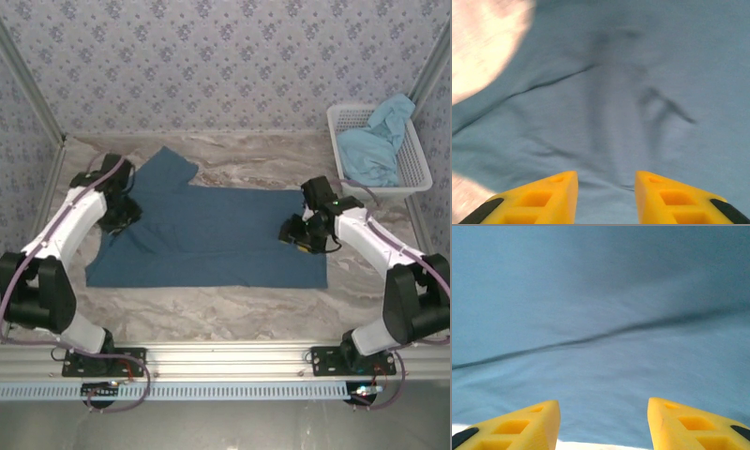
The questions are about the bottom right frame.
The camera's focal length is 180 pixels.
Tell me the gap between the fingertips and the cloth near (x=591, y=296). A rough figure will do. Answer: Around 0.10 meters.
